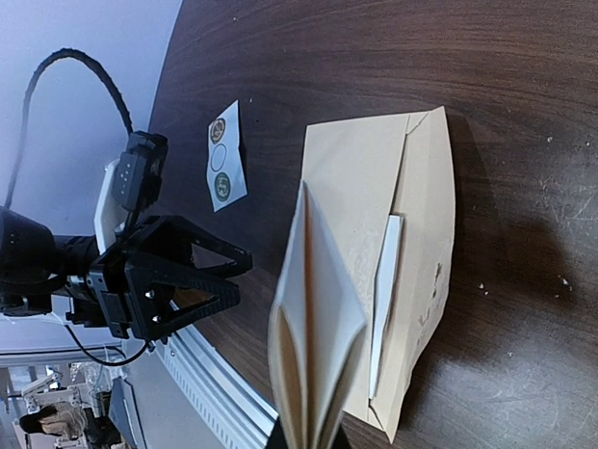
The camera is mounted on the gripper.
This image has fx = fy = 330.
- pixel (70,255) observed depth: 22.6 centimetres
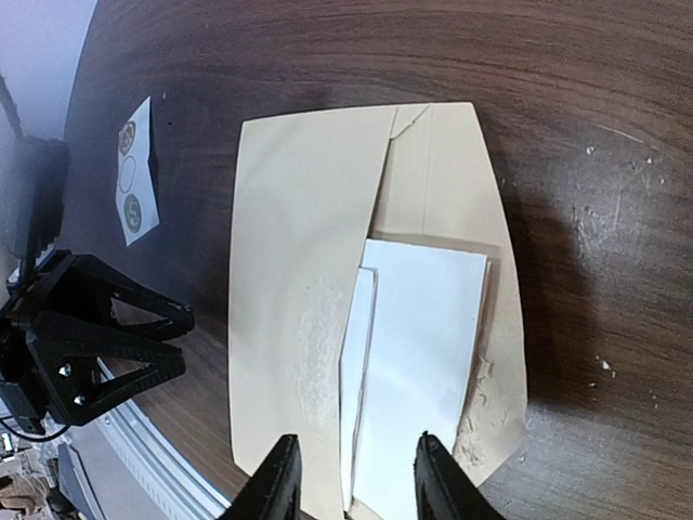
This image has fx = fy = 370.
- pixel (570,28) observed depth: 10.2 centimetres
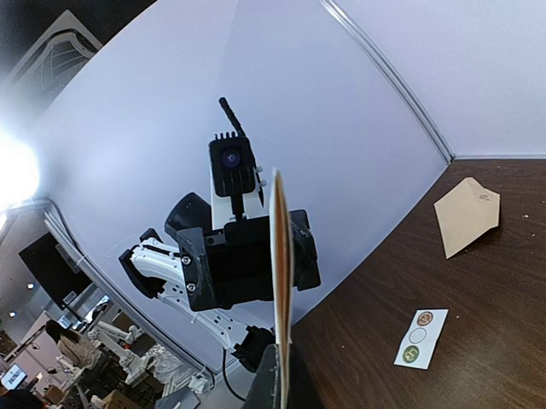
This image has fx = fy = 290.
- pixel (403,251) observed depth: 63.9 centimetres
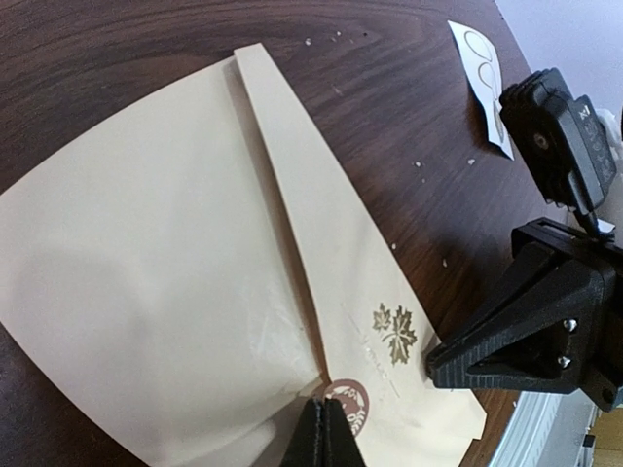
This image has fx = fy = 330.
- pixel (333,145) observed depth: 11.7 centimetres
